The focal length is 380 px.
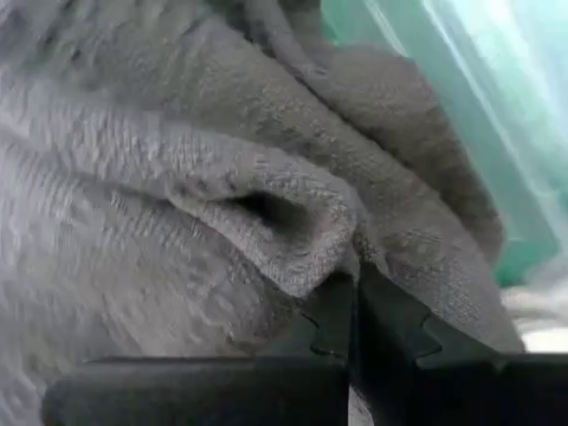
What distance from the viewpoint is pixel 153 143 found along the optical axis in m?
0.10

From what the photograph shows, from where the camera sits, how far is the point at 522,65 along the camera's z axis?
0.19 meters

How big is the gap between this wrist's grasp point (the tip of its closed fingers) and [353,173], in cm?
3.2

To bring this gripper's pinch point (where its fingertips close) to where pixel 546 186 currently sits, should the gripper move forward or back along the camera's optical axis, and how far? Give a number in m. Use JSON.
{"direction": "forward", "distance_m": 0.099}

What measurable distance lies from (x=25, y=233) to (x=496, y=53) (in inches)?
8.79

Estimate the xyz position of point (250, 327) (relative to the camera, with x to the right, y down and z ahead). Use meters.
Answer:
(-0.009, 0.032, 0.107)

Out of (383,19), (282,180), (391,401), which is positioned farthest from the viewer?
(383,19)

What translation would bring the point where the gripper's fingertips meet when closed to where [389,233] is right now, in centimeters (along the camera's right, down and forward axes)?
(1.3, -1.4, 0.2)

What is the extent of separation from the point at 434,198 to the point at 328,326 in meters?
0.07

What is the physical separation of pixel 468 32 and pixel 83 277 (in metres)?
0.20

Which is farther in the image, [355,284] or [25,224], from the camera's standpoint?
[25,224]

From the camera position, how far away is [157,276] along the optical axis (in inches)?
4.59

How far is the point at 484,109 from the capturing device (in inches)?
7.82

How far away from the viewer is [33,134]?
0.12 m

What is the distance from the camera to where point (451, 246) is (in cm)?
11.1

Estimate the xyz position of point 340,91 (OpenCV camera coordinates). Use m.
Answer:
(0.017, -0.037, 0.116)

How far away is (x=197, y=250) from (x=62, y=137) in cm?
4.9

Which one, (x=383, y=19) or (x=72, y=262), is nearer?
(x=72, y=262)

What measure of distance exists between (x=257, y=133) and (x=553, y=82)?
179 mm

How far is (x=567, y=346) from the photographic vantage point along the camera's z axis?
202mm

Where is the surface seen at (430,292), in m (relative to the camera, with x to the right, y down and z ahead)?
(0.043, 0.023, 0.108)

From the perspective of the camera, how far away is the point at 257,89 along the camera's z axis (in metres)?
0.11

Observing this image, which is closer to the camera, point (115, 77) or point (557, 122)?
point (115, 77)

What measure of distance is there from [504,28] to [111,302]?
0.722ft

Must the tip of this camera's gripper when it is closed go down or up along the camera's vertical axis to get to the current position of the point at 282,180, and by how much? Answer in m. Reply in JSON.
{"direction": "up", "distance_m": 0.028}

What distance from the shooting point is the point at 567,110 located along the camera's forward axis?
0.20 meters

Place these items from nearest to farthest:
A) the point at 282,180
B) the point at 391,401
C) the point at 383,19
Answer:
1. the point at 391,401
2. the point at 282,180
3. the point at 383,19
